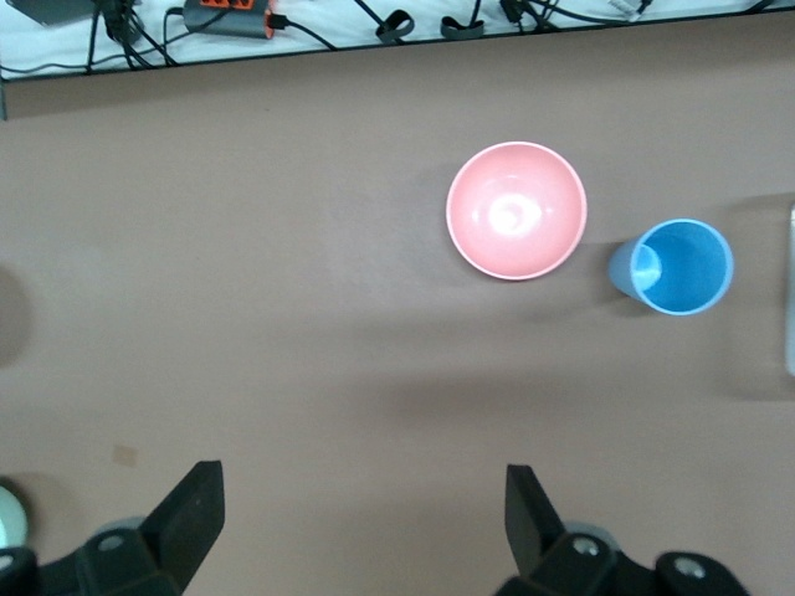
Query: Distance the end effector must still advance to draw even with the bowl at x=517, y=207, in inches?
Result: 14.1 inches
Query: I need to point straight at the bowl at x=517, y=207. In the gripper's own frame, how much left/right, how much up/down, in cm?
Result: right by 13.8 centimeters, up by 11.6 centimeters
